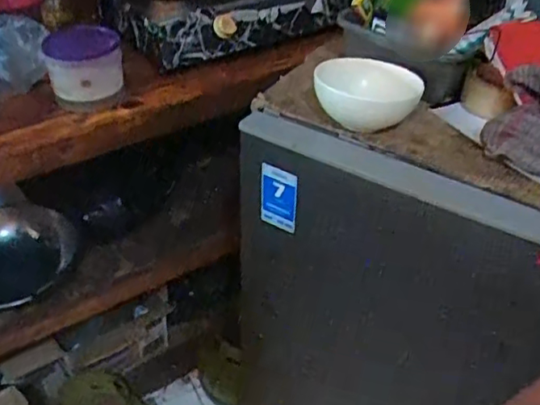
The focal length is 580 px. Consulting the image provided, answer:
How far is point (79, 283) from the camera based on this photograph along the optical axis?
139.5 cm

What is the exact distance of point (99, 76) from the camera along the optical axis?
3.406ft

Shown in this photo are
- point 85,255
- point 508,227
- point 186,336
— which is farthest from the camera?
point 186,336

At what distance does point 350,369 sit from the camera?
1.090 m

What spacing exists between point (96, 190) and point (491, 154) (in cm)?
85.7

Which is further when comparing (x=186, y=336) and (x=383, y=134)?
(x=186, y=336)

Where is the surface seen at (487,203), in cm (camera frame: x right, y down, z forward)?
(25.4, 0.1, 69.8)

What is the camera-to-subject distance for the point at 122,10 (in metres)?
1.254

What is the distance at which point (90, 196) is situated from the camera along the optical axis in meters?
1.291

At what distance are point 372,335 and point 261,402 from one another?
37.9 centimetres

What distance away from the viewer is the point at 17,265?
1318 mm

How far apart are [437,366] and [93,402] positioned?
85.6cm

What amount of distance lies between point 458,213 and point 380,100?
17.6 centimetres

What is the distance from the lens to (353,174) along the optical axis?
0.743 m

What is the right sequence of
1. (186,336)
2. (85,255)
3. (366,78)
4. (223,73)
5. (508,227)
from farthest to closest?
(186,336), (85,255), (223,73), (366,78), (508,227)

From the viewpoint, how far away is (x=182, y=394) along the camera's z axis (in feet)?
5.370

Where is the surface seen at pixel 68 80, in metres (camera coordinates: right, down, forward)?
(-0.368, -0.223, 1.041)

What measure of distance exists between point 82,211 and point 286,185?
661 millimetres

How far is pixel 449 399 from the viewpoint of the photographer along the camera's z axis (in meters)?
1.042

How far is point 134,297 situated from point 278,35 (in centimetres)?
74.6

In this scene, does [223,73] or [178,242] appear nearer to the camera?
[223,73]

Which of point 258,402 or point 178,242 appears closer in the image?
point 258,402

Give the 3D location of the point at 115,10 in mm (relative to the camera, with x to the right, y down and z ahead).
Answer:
(-341, -424, 1269)
